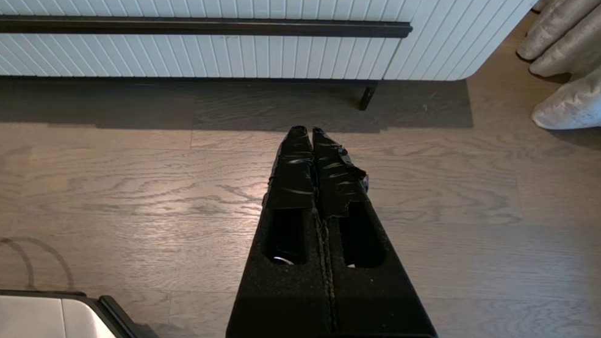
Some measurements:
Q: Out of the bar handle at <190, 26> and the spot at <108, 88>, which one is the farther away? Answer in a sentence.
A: Between the bar handle at <190, 26> and the spot at <108, 88>, the greater distance from the camera belongs to the spot at <108, 88>.
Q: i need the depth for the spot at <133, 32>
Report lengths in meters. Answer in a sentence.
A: The spot at <133, 32> has a depth from the camera of 0.520 m.
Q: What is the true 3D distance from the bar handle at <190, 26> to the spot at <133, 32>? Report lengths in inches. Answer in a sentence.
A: The estimated distance from the spot at <133, 32> to the bar handle at <190, 26> is 3.2 in.
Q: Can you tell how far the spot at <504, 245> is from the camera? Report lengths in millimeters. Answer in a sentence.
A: The camera sees the spot at <504, 245> at a depth of 714 mm.
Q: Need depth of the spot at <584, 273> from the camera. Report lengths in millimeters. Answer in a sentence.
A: In camera coordinates, the spot at <584, 273> has a depth of 704 mm.
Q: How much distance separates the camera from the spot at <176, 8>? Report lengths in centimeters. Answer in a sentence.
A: The camera sees the spot at <176, 8> at a depth of 49.7 cm.
